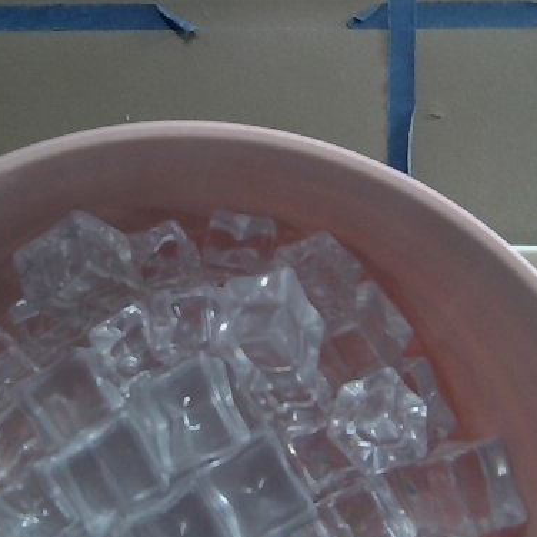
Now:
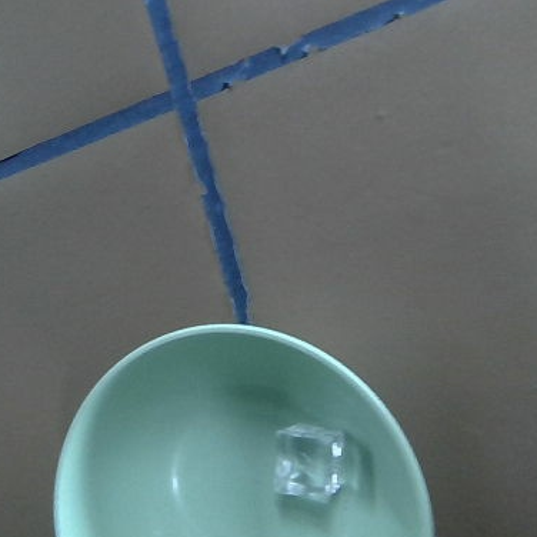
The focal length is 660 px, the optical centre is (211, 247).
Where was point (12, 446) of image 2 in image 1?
out of view
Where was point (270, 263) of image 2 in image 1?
out of view
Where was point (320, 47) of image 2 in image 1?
out of view
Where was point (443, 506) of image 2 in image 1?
out of view
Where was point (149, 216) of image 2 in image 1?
out of view
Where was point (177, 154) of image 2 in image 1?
out of view
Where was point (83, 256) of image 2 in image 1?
out of view
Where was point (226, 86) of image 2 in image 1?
out of view
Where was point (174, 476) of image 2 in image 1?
out of view
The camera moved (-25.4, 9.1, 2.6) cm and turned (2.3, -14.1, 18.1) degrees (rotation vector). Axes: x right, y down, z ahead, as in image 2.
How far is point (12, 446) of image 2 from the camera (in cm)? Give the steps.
Same point in image 1: out of view, so can't triangulate
Depth by eye ~ 32.3 cm
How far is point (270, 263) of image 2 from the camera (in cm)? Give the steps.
Same point in image 1: out of view, so can't triangulate
Depth by eye ~ 28.9 cm
